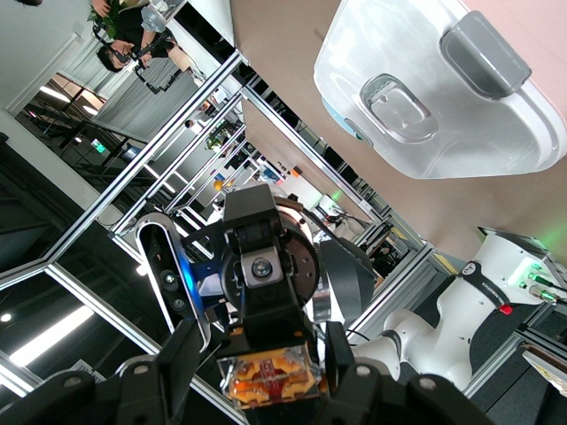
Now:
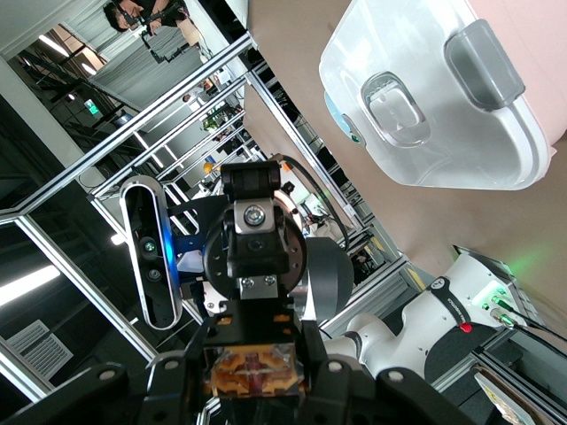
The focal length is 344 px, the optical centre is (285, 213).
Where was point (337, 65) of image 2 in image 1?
[331, 71]
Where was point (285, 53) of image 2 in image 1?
[277, 64]
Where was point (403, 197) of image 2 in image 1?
[418, 187]
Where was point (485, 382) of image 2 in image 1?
[535, 360]
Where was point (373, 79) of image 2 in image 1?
[371, 82]
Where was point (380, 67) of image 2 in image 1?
[376, 70]
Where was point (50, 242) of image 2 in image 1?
[79, 284]
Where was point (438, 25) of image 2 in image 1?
[429, 23]
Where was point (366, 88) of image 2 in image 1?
[365, 92]
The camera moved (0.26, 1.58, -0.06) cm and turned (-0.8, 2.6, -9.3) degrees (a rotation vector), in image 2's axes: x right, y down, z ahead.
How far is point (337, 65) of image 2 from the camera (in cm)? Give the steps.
In image 1: (331, 71)
Lens distortion: small
Without the rotation = (331, 71) rotated by (0.8, -2.6, 9.3) degrees = (338, 74)
Parallax in y = 74 - 65 = 9 px, too small to triangulate
Estimated depth ≈ 45.8 cm
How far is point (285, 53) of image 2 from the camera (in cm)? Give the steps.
In image 1: (277, 64)
Lens distortion: small
Without the rotation = (277, 64) rotated by (0.8, -2.6, 9.3) degrees = (286, 58)
Parallax in y = 58 - 53 = 5 px, too small to triangulate
Estimated depth ≈ 111.2 cm
